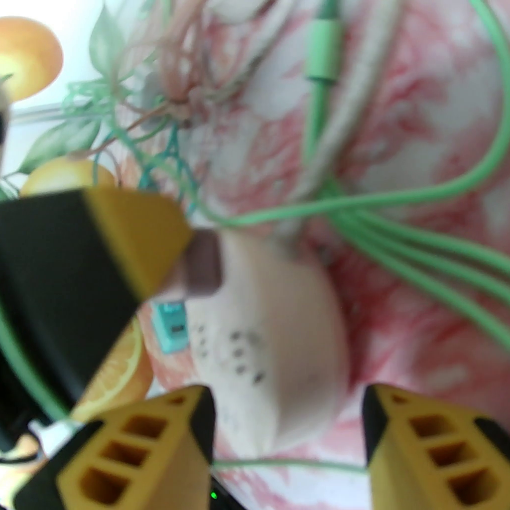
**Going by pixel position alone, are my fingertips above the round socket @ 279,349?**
No.

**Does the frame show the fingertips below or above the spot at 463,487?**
The fingertips appear above the spot at 463,487 in the frame.

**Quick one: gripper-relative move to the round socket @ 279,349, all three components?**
It's 5 mm left, 16 mm up and 10 mm forward.

